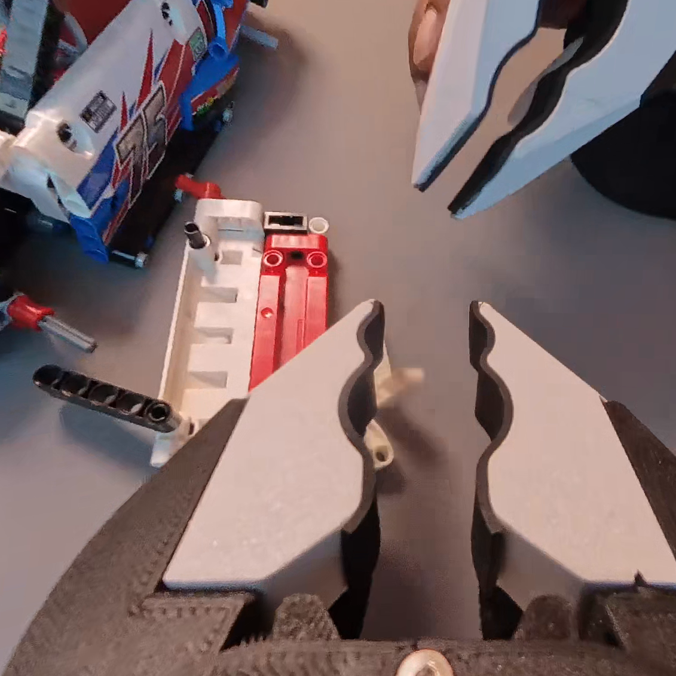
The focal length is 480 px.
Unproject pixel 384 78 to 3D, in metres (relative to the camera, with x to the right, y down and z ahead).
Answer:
(0.028, -0.137, 0.259)

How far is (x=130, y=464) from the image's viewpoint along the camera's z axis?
0.158 meters

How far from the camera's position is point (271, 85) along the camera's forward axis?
0.240 m

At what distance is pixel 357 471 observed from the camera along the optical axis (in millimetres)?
79

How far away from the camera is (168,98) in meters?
0.185

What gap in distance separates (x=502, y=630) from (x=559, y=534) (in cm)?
11.2

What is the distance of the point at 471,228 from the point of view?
0.738 feet

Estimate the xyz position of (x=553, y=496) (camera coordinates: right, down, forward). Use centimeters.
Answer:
(3.4, 2.5, 6.9)

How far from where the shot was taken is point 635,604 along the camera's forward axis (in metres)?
0.054

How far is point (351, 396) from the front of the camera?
9.9 centimetres

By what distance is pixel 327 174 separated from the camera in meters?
0.222

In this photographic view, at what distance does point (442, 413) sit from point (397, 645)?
0.133m

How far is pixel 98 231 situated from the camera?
17.0cm

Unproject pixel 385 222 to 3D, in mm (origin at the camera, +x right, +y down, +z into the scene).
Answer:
(24, -51, 217)
